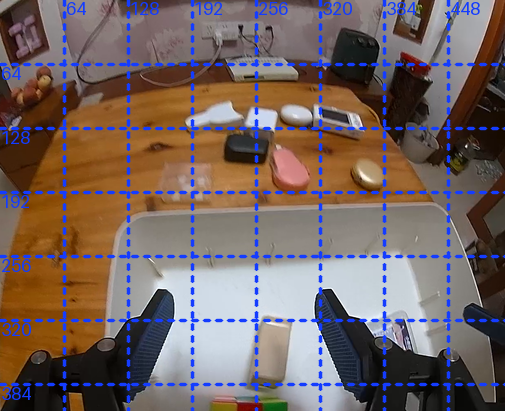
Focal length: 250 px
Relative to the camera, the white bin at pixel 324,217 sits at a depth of 20.0 cm.
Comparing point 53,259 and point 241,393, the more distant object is point 53,259.
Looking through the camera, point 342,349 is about 7.9 cm away.
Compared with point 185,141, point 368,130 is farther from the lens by 6.4 cm.
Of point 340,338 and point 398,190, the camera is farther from point 398,190.
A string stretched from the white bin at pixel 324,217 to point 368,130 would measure 31.0 cm.
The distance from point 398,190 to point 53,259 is 47.8 cm.
